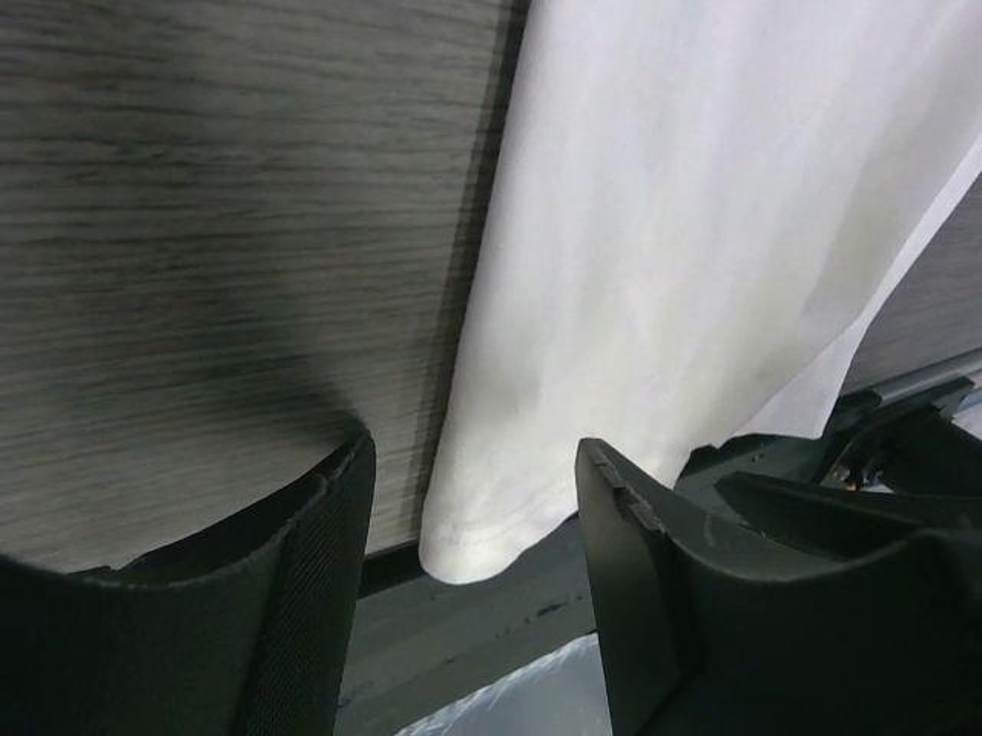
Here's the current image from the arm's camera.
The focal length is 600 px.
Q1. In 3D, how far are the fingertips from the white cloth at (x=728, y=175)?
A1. roughly 4.0 inches

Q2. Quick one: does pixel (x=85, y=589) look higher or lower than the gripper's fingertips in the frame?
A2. lower

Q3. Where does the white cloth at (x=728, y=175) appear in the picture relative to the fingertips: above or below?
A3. above

